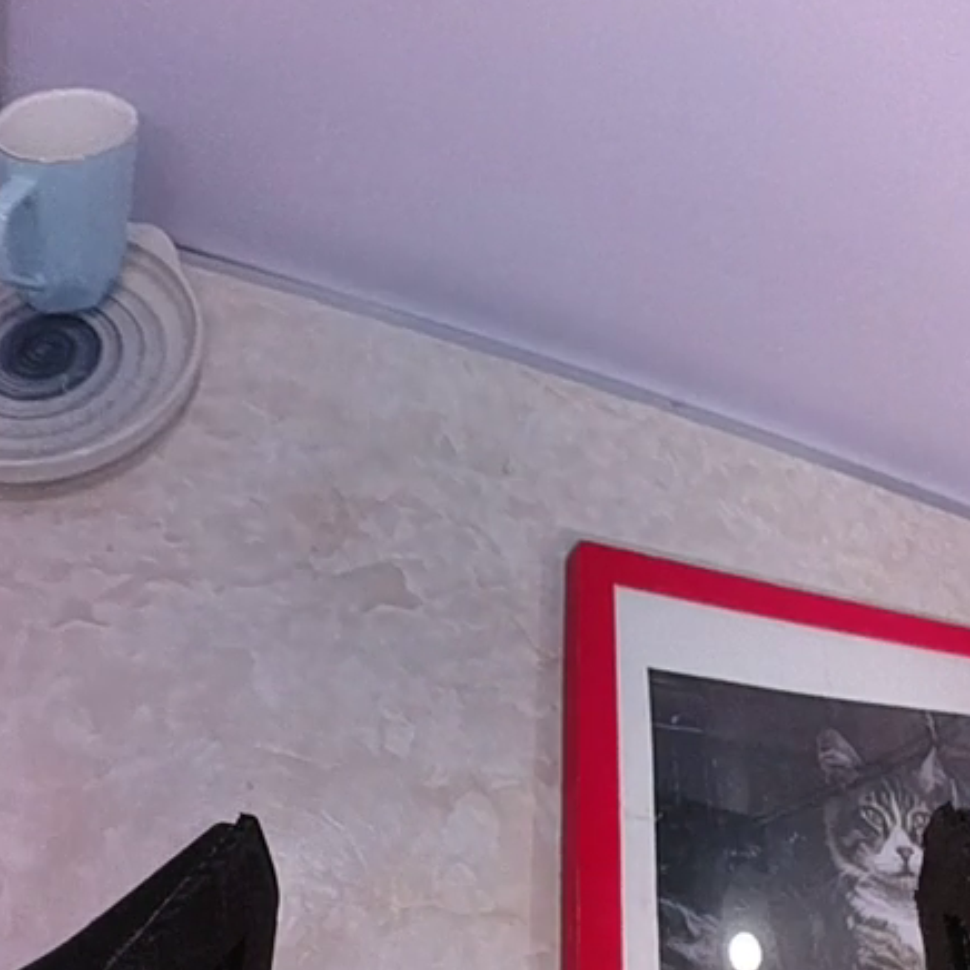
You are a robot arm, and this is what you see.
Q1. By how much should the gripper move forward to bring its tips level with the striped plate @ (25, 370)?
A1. 0.278 meters

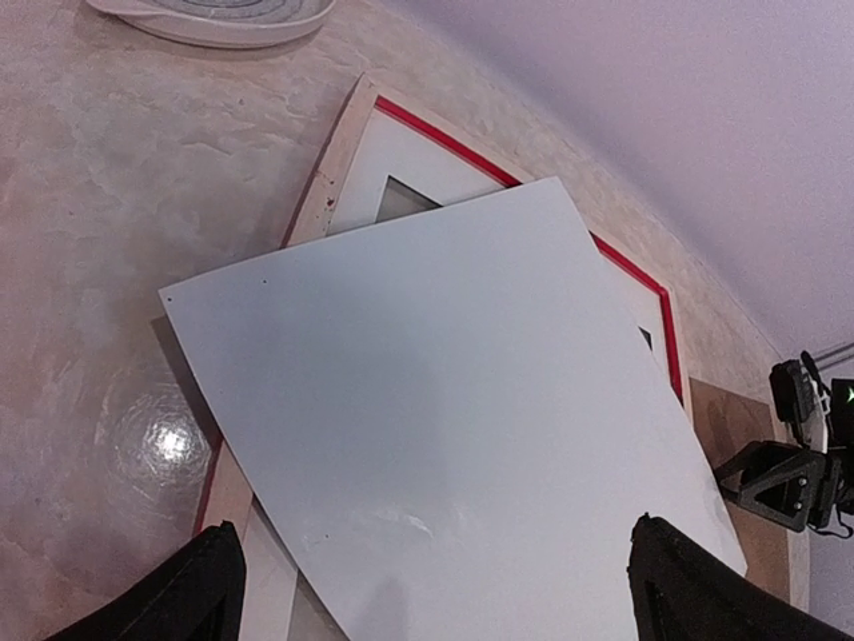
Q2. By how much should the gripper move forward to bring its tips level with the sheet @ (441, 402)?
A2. 0.116 meters

